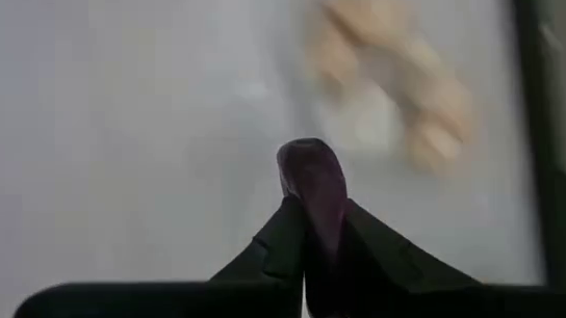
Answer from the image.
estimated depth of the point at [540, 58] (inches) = 11.4
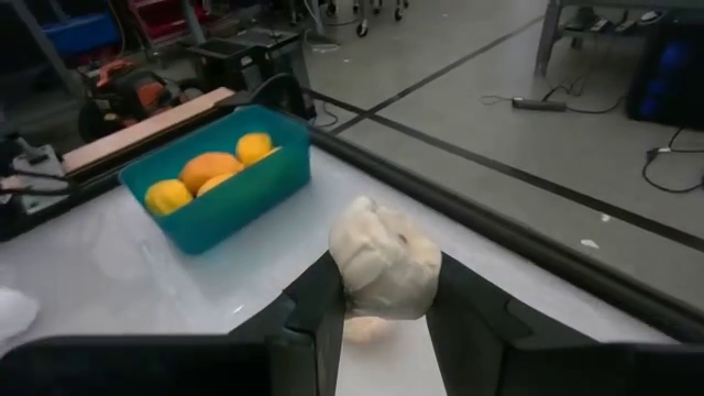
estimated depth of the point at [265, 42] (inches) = 81.8
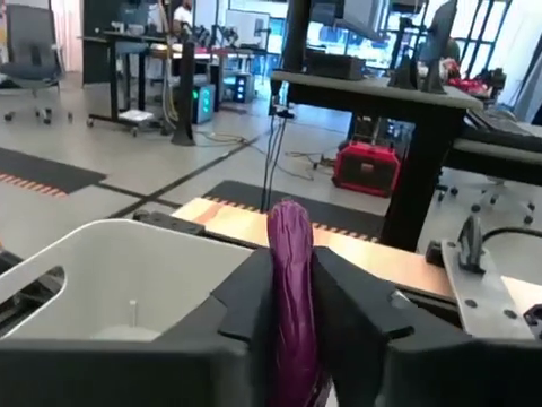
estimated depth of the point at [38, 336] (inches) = 7.3
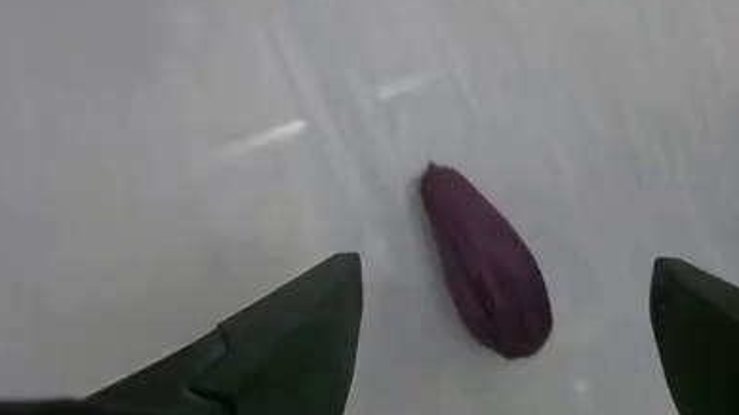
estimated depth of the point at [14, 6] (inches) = 6.9
